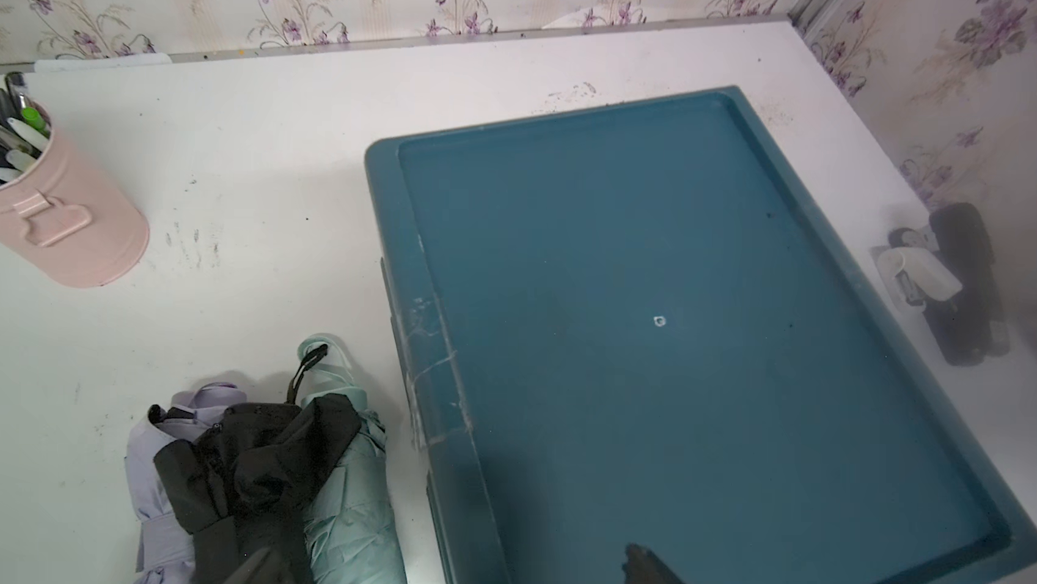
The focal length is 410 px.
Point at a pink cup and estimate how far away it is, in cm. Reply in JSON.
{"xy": [59, 214], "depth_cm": 31.3}
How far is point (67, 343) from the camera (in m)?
0.357
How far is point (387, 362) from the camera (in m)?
0.375
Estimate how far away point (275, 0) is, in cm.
49.7
